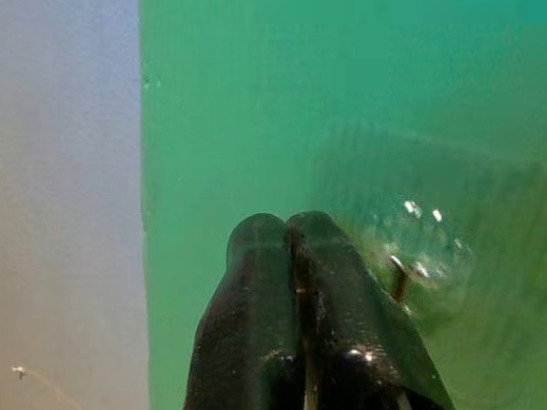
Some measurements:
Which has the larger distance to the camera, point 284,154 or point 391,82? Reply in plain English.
Point 284,154 is the more distant one.
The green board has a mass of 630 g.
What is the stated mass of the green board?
630 g
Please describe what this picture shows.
Two black gripper fingers point towards a smooth green surface bearing a clear, shiny fixture with a small hook, while a pale grey area lies along the left side.
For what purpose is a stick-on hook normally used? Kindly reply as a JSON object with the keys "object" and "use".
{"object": "stick-on hook", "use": "hanging light items on a surface"}
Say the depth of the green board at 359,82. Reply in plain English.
Close to 3.9 inches.
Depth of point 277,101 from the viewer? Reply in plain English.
I'd say 4.5 inches.
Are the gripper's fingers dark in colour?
Yes, the gripper's fingers are black.
